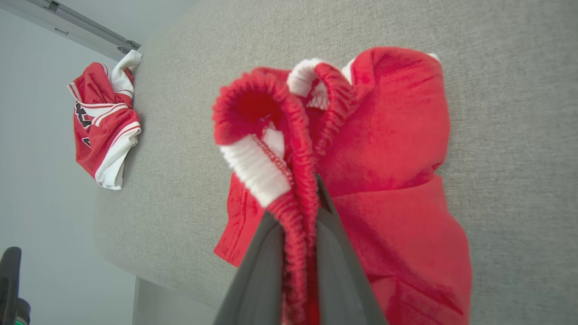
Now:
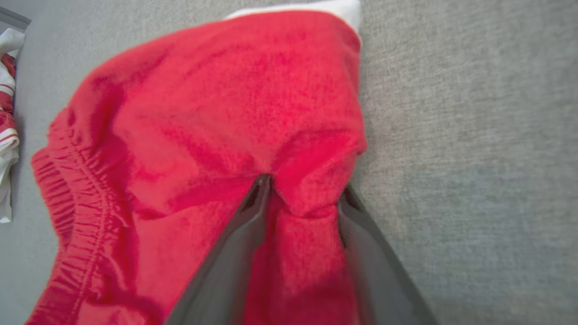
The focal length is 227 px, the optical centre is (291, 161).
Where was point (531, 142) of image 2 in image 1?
[480, 142]
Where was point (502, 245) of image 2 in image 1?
[463, 195]
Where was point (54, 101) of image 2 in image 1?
[177, 106]
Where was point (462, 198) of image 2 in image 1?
[443, 170]
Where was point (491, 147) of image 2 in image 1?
[459, 144]
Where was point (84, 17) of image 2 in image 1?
[206, 51]
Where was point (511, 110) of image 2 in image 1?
[470, 126]
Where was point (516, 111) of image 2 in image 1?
[473, 126]
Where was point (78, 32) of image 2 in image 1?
[200, 61]
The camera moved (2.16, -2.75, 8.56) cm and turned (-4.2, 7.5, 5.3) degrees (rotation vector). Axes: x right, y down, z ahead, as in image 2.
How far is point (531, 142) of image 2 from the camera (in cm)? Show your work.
In image 1: (480, 142)
Lens distortion: too large to triangulate
Depth ≈ 7.1 cm
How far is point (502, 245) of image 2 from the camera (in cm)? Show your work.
In image 1: (463, 195)
Lens distortion: too large to triangulate
Depth ≈ 7.4 cm
